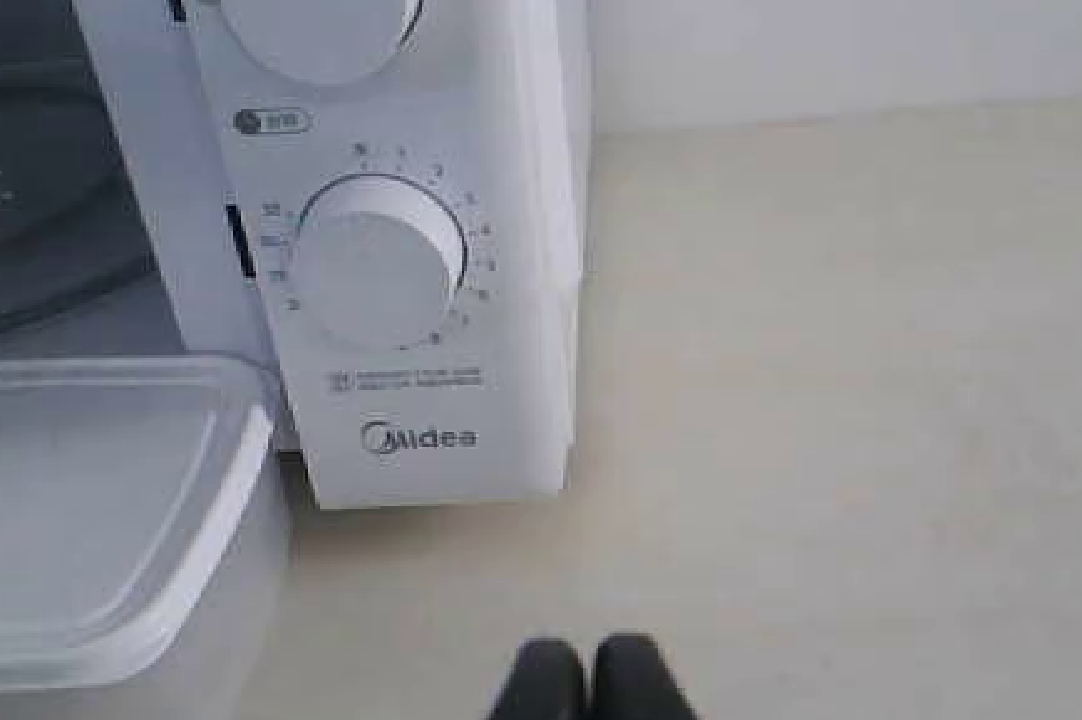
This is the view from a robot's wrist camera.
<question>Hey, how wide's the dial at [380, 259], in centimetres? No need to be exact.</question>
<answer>Looks like 4 cm.</answer>
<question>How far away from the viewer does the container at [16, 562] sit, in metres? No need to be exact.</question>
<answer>The depth is 0.31 m.</answer>
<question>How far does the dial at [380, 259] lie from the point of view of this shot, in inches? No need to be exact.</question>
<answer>It's 13 in away.</answer>
